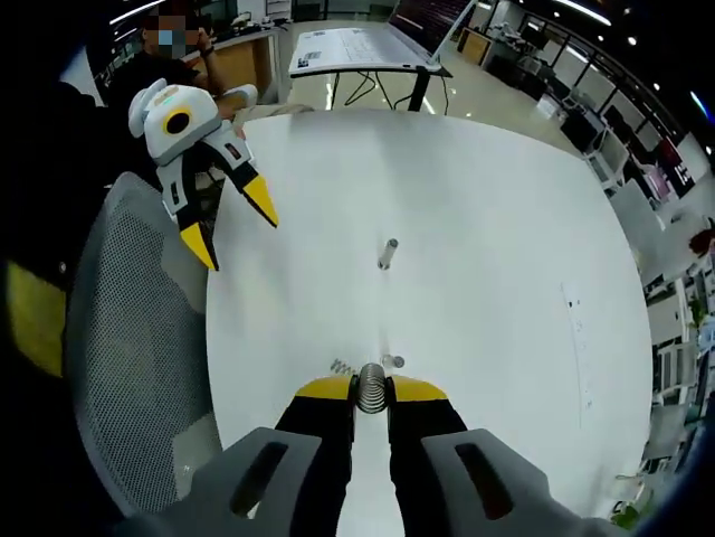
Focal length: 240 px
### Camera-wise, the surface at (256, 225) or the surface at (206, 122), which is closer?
The surface at (206, 122)

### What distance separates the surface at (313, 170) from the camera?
0.349 m

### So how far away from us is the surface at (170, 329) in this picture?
0.216 m

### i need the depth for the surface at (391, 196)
0.346 m

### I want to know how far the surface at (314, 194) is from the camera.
0.333 m

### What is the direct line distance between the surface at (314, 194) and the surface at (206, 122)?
0.199 m

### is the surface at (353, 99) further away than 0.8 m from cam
Yes

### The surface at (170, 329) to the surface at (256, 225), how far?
0.189 m

